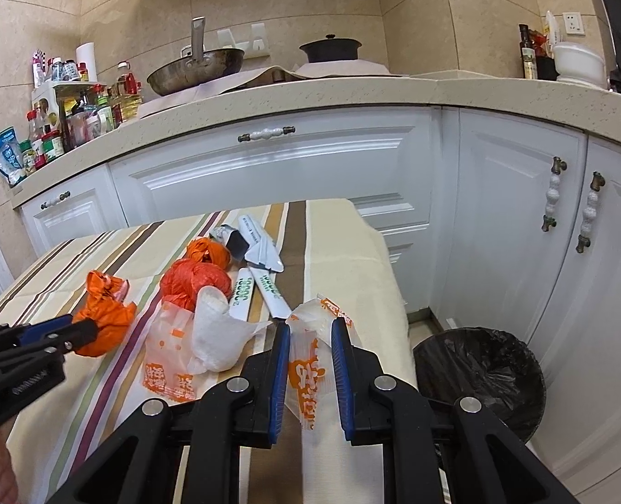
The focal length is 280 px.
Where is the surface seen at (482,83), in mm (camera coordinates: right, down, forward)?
(311, -310, 371)

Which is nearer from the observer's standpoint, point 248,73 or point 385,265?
point 385,265

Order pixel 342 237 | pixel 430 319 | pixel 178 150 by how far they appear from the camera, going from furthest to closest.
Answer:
pixel 430 319
pixel 178 150
pixel 342 237

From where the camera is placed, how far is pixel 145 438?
1.94 inches

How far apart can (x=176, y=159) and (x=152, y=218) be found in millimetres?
162

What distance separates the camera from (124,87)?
673mm

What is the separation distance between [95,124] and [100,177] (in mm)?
235

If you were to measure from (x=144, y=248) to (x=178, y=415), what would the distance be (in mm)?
412

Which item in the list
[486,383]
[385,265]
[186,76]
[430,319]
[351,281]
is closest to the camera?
[351,281]

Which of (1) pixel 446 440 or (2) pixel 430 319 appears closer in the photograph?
(1) pixel 446 440

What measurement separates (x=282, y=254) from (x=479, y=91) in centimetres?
46.4

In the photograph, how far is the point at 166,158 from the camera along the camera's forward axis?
1.760ft

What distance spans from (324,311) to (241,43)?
1.087 meters

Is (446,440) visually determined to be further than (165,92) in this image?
No

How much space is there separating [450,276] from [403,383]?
0.729 m

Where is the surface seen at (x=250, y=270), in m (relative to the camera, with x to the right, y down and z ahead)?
(-0.060, 0.018, 0.278)

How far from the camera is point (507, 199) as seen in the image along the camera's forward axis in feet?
1.405

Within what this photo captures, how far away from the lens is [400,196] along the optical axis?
66.6cm

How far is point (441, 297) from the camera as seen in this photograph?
0.778 metres

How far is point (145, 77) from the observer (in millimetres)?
851

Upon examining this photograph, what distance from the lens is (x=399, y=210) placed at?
68.3 centimetres

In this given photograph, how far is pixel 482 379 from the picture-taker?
0.413 m

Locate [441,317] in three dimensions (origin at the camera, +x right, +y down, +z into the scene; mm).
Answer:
(410, 202, 793)
